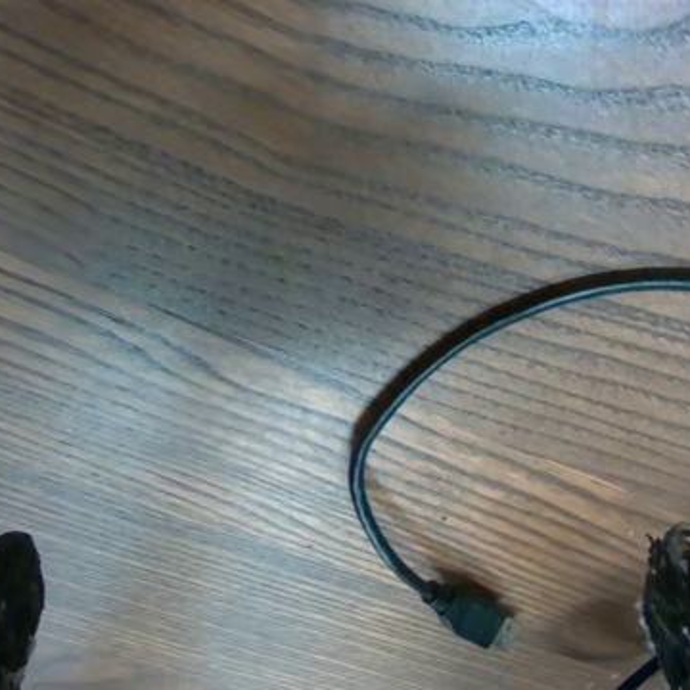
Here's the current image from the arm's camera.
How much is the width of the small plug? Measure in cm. roughly 1.8 cm
